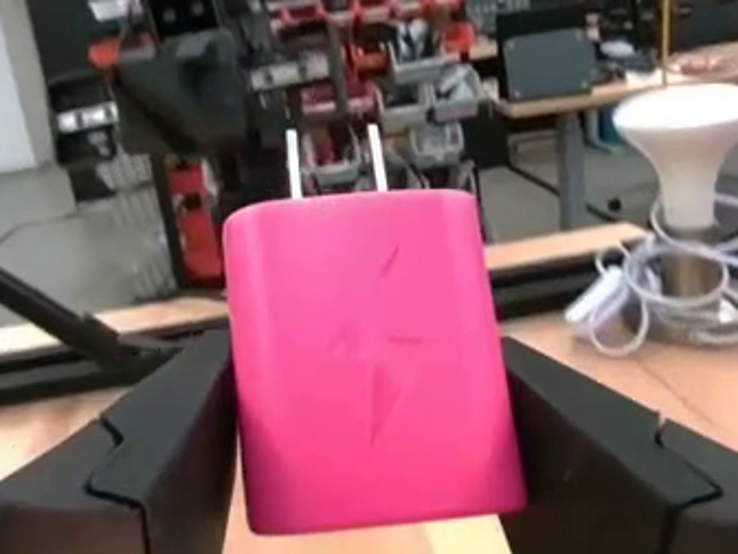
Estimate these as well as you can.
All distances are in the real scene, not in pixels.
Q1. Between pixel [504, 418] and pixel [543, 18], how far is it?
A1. ~214.8 centimetres.

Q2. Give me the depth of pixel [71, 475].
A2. ~6.0 centimetres.

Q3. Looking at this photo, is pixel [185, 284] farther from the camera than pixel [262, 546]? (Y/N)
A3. Y.

